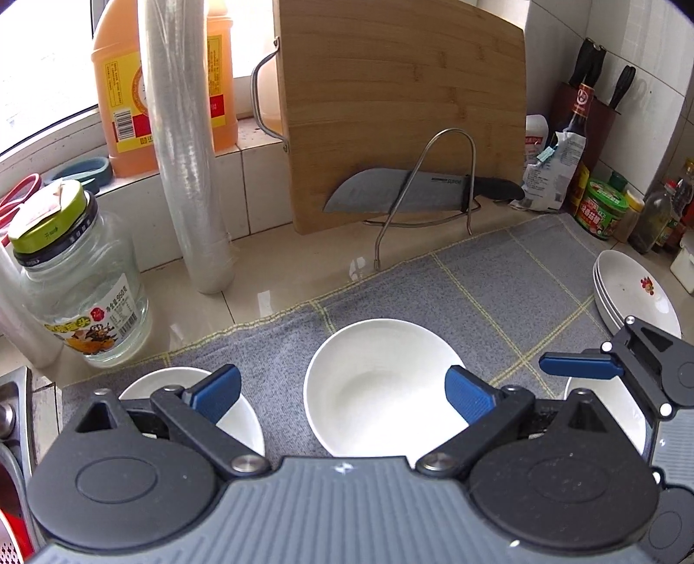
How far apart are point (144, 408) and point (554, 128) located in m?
0.669

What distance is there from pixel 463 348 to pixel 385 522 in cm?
26.4

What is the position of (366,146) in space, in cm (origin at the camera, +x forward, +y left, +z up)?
(27.4, -2.1, 13.2)

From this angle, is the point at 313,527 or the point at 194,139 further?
the point at 194,139

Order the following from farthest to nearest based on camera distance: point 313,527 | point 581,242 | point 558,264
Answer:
point 581,242 > point 558,264 > point 313,527

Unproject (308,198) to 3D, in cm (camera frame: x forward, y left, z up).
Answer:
(27.2, 3.1, 8.0)

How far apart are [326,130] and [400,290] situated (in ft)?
0.559

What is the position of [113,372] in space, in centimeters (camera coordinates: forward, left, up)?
(23.0, 20.5, -7.3)

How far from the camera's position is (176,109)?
0.573ft

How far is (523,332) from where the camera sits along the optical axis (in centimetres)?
30.2

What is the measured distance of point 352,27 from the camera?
212mm

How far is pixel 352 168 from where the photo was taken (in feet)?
0.912

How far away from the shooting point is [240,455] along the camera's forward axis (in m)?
0.061

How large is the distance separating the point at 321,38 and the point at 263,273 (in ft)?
0.770

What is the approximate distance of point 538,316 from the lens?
1.045 ft

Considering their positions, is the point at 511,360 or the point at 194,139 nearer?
the point at 194,139

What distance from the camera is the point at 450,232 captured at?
0.400 meters

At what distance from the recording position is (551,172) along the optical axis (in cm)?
42.5

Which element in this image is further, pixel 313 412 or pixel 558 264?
pixel 558 264

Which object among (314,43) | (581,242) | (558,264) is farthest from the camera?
(581,242)

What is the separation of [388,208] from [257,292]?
0.508 ft

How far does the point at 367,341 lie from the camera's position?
0.768 ft

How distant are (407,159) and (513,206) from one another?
28.3 centimetres
